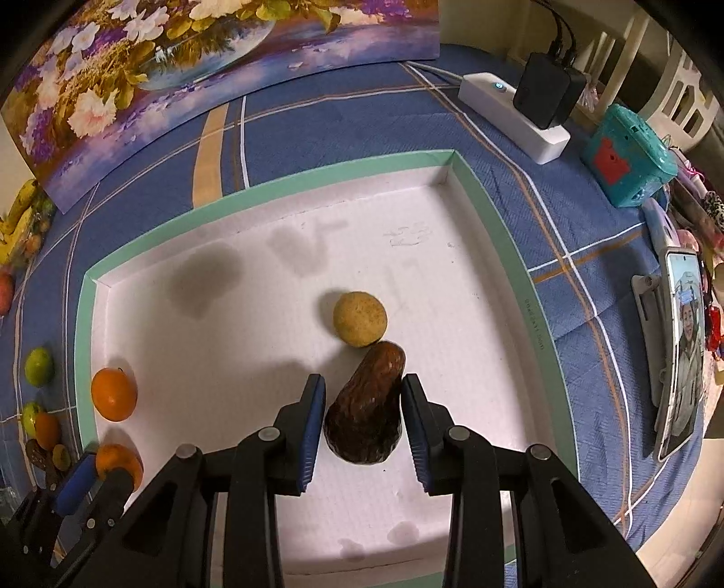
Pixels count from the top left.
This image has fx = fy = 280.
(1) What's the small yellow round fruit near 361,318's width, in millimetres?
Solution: around 25 millimetres
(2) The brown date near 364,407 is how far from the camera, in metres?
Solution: around 0.102 metres
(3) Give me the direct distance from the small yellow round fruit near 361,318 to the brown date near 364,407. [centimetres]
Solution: around 4.0 centimetres
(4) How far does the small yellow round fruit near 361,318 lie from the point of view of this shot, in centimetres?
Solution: around 12.4 centimetres
